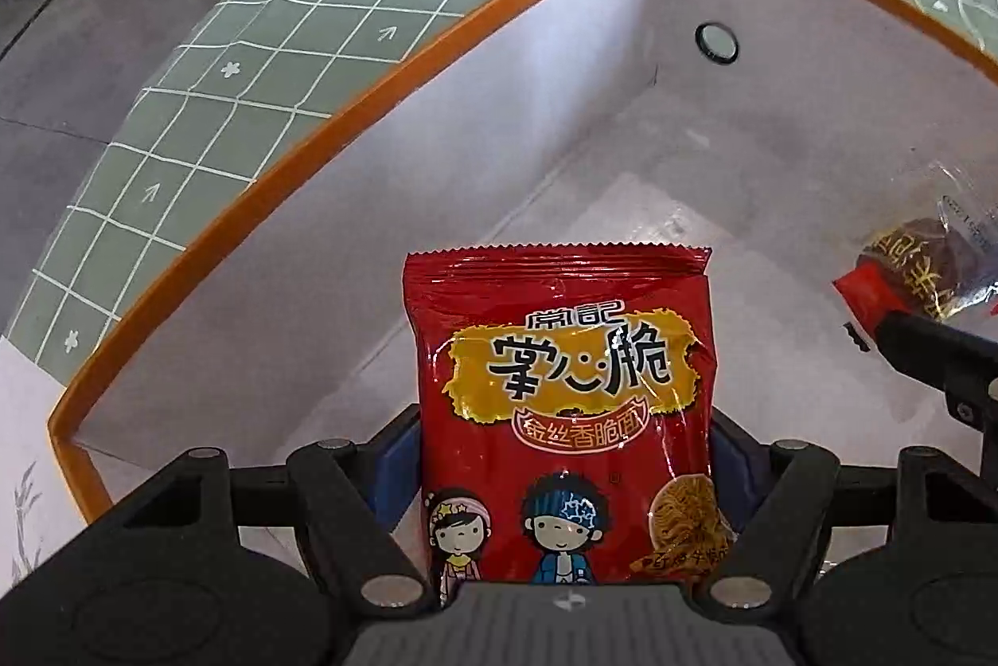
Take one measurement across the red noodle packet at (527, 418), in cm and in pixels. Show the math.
True span ≈ 6.7 cm
Opposite edges: (423, 428), (710, 403)
Apparent span = √((710 - 423)² + (428 - 403)²) = 288 px
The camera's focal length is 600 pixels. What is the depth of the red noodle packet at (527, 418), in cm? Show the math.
Depth = focal length · true span / apparent span = 600 · 6.7 / 288 = 14.0 cm
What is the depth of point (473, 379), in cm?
13.7
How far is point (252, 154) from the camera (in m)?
0.291
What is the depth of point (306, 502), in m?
0.078
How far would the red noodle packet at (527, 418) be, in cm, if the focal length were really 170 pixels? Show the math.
Depth = focal length · true span / apparent span = 170 · 6.7 / 288 = 4.0 cm
